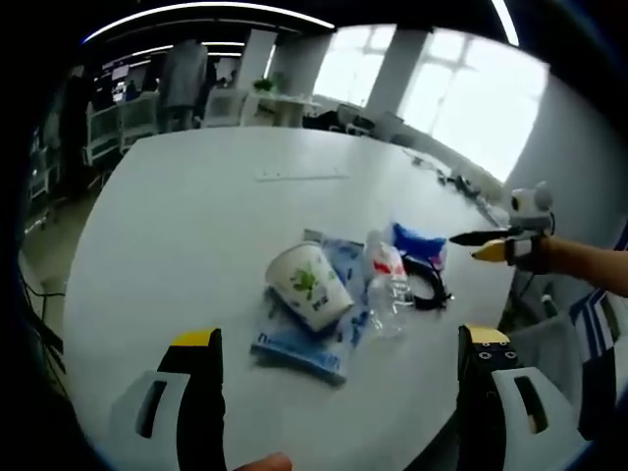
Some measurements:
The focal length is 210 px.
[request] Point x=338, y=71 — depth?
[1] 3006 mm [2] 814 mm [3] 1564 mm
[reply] 1
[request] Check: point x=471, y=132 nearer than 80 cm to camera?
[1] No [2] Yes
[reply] 1
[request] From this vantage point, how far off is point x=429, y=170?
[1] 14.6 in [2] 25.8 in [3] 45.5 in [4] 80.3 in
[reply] 3
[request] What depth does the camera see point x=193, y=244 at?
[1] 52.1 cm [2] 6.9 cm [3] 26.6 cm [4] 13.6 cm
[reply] 3
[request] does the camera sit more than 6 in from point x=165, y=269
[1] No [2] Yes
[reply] 2
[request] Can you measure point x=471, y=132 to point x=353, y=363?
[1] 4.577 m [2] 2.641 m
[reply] 2
